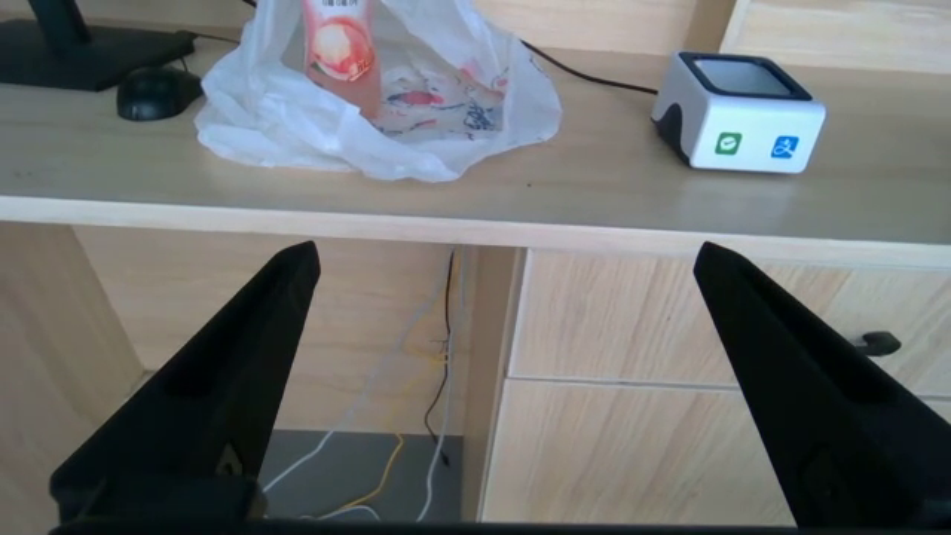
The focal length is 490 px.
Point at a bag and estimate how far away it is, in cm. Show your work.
Pixel: (445, 110)
Edges: (204, 90), (554, 90)
Size in pixels = 554 − 204 = 350 px
True size ≈ 30.3 cm
Distance from the camera = focal length × true size / size in pixels = 490 × 30.3 / 350 = 42.4 cm
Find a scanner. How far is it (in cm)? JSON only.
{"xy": [739, 110], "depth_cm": 37.6}
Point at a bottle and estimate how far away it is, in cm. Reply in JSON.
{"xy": [341, 36], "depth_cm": 39.6}
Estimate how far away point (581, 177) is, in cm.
38.0
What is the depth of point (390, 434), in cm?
126.0
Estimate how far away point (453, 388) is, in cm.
112.6
